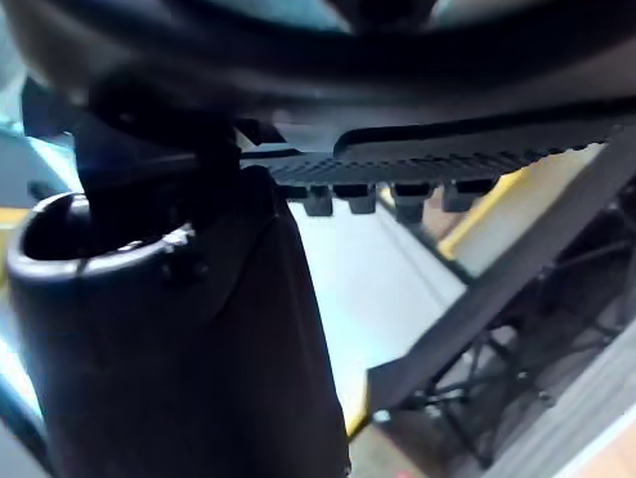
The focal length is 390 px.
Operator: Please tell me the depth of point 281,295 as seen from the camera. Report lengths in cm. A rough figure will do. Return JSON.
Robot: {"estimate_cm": 6}
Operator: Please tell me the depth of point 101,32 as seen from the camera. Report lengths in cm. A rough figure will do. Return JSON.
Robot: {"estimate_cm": 5}
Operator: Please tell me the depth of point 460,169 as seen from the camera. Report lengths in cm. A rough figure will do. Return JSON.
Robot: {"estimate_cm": 8}
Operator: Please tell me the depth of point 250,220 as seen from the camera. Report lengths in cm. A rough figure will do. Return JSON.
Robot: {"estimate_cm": 6}
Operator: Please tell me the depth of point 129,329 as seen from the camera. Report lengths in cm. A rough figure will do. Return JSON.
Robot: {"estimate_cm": 5}
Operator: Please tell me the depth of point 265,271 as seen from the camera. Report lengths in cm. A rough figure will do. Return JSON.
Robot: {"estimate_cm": 6}
